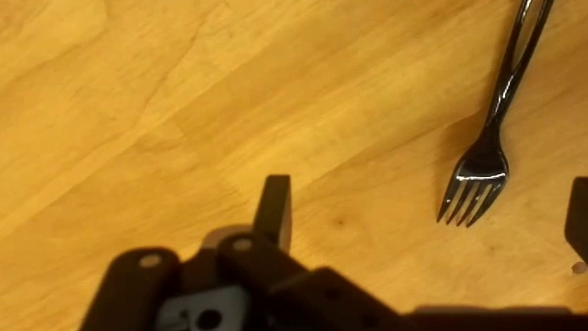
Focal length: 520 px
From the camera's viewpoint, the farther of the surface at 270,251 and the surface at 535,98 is the surface at 535,98.
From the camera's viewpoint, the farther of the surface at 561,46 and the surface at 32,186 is the surface at 32,186.
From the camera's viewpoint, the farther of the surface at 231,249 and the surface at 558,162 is the surface at 558,162.
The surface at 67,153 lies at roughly 29.8 centimetres from the camera.
